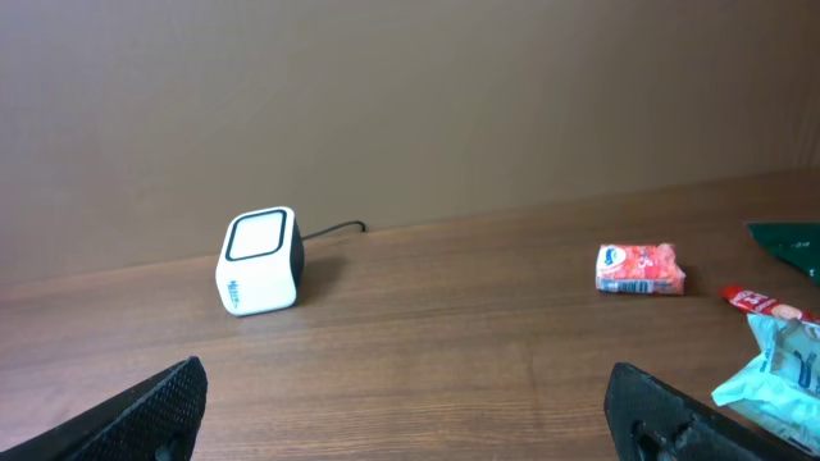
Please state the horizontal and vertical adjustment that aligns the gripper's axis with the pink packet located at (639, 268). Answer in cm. Shift 21.9 cm to the right and 12.5 cm down.
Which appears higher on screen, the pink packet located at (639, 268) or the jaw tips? In the photo, the pink packet located at (639, 268) appears higher than the jaw tips.
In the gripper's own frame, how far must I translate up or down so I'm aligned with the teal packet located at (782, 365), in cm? Move the gripper 12.3 cm down.
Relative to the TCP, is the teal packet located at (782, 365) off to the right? yes
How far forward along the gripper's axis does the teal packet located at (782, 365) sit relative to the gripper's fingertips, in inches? 5.5 in or so.
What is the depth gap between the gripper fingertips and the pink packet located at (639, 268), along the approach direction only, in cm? That'd be 26.9 cm.
